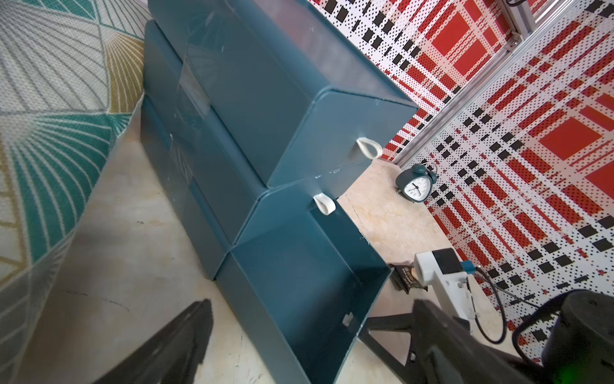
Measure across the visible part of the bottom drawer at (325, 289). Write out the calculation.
Real span ~ 19.6 cm
Edge pixels: (249, 336), (379, 256)
Span in pixels = sqrt((379 - 249)**2 + (336 - 256)**2) = 153 px
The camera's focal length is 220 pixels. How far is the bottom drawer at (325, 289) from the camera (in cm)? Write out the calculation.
Depth = focal length * real span / span in pixels = 220 * 19.6 / 153 = 28.2 cm
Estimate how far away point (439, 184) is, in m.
0.729
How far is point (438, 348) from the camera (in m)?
0.078
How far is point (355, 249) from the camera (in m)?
0.331
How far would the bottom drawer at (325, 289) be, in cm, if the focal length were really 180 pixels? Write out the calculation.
Depth = focal length * real span / span in pixels = 180 * 19.6 / 153 = 23.1 cm
